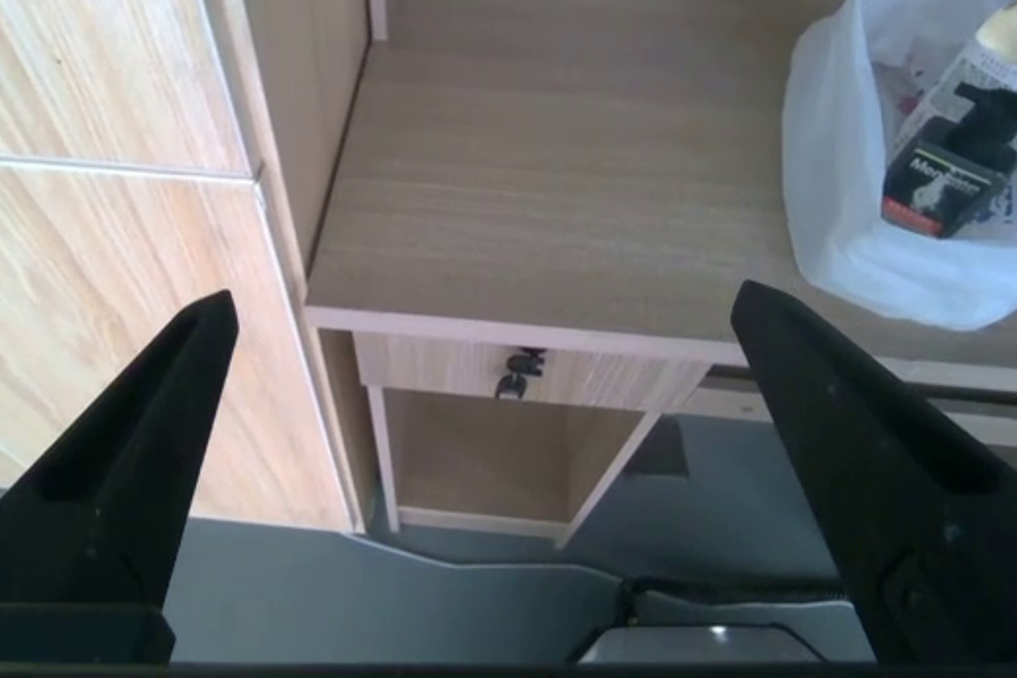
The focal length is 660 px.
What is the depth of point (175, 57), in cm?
31.0
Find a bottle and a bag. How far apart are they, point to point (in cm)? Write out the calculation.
Bottle: at (953, 168), depth ≈ 41.5 cm
Bag: at (953, 283), depth ≈ 39.9 cm
Difference across the image ≈ 7.8 cm
Depth difference = 41.5 - 39.9 = 1.6 cm
Distance = √(difference across the image² + depth difference²) = √(7.8² + 1.6²) = 8.0 cm
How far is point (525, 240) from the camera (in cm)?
49.2
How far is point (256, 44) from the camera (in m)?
0.323
